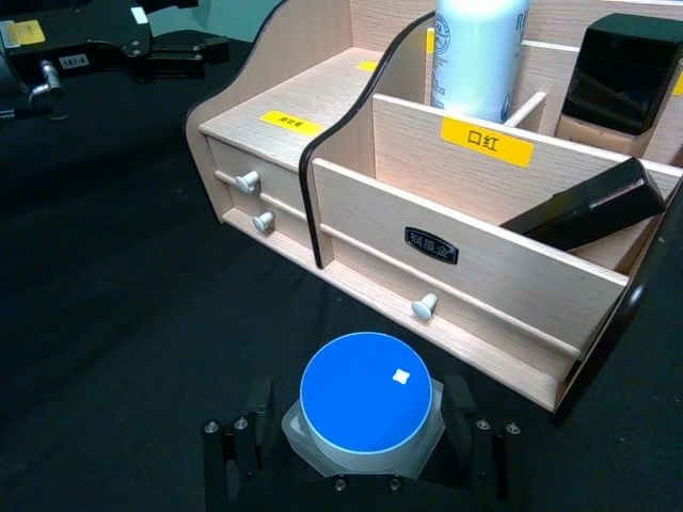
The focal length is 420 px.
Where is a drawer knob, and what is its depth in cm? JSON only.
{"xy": [423, 308], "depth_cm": 23.1}
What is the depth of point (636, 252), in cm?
17.7
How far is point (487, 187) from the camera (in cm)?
23.2
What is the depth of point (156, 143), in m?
0.46
